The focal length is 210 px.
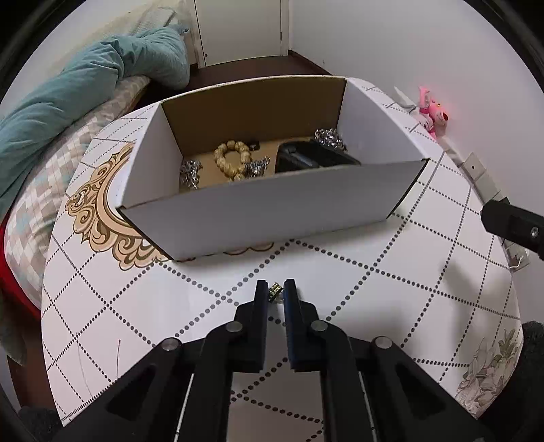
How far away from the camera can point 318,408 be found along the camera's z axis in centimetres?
9.5

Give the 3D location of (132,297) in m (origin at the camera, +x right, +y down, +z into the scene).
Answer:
(-0.110, 0.052, 0.129)

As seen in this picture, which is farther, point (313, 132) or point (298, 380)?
point (313, 132)

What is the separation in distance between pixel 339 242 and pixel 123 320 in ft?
0.587

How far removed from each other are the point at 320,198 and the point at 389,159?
0.246ft

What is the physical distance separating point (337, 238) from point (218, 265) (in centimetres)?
8.9

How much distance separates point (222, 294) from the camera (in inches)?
5.24

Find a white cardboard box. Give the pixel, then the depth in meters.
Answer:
[258,211], 0.110 meters

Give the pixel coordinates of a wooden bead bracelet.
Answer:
[233, 160]

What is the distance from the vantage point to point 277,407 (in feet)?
0.317

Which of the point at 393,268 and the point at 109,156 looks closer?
the point at 393,268

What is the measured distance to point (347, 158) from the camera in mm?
165

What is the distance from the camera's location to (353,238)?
15.1 centimetres

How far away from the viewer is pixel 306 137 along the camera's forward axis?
0.672ft

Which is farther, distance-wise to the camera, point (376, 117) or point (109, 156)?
point (109, 156)

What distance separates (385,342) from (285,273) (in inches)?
3.35

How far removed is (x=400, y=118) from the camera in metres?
0.244

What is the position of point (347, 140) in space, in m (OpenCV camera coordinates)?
(0.074, -0.092, 0.189)

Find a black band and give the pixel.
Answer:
(313, 158)

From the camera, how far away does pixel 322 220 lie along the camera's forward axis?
136 millimetres
